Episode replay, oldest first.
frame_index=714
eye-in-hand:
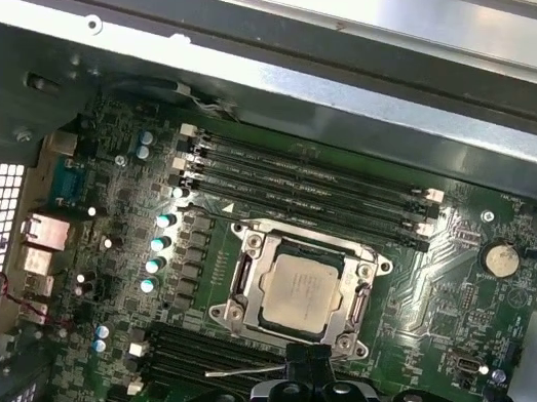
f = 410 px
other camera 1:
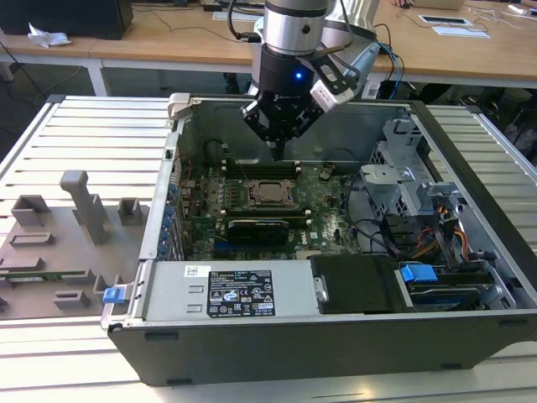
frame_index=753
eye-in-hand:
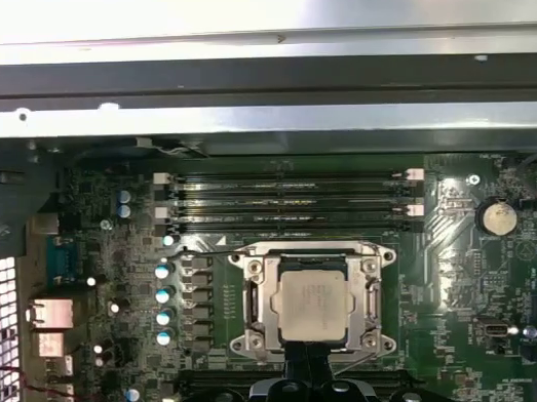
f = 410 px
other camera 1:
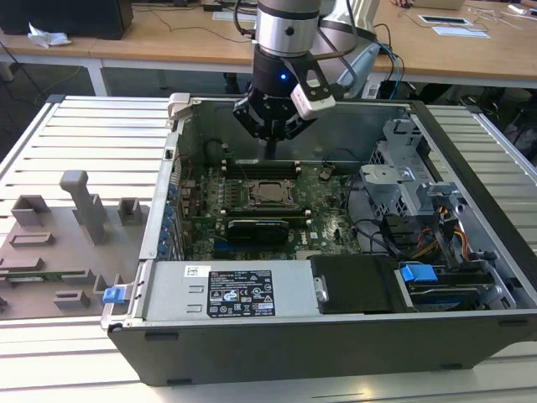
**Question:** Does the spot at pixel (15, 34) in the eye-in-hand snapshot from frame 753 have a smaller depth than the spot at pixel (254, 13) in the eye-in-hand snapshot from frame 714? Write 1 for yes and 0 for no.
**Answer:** 0

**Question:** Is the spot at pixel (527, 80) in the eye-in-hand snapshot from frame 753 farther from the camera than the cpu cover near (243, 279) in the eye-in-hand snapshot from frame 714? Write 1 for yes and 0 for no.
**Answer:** 0

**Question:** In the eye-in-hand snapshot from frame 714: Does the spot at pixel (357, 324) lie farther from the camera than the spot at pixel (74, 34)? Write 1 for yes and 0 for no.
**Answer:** 1

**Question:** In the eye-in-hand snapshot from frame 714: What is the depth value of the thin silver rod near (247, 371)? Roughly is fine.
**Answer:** 253 millimetres

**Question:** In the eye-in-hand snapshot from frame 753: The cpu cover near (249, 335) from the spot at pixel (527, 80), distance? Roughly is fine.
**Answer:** 203 millimetres

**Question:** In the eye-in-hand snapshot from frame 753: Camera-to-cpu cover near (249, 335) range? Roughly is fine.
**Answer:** 250 millimetres

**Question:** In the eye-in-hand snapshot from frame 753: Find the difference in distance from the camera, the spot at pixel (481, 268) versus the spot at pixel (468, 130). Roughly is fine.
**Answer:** 142 millimetres

